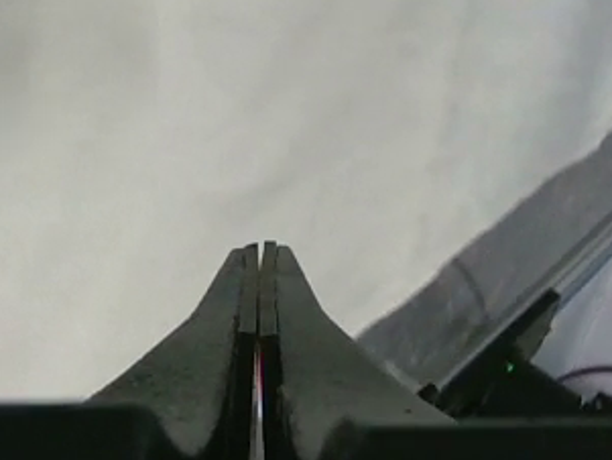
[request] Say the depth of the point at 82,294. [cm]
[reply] 21.1
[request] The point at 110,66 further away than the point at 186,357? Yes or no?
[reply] yes
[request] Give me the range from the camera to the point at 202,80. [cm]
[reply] 20.2
